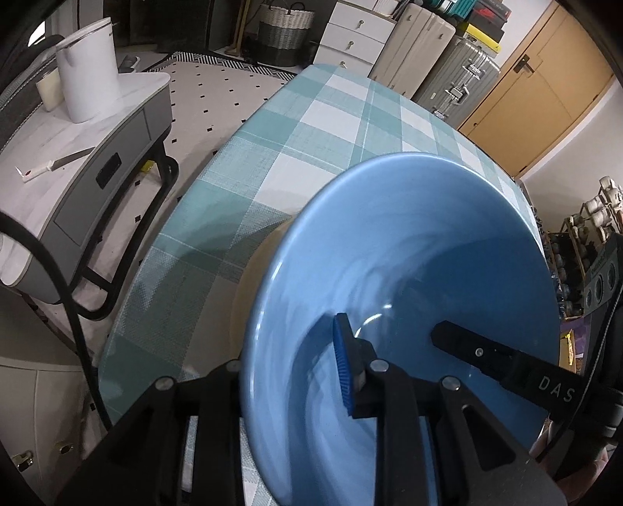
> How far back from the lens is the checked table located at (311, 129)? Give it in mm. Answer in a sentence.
The checked table located at (311, 129) has a depth from the camera of 264 millimeters.
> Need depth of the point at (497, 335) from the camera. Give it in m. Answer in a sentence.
From the viewpoint of this photo, the point at (497, 335) is 0.122 meters away.
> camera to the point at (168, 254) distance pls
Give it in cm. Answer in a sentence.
The point at (168, 254) appears at a camera distance of 16.1 centimeters.
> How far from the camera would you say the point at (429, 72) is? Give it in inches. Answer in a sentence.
From where the picture was taken, the point at (429, 72) is about 37.5 inches away.
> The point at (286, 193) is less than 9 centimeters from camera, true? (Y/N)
N
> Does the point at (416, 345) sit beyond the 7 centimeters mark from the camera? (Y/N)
Y
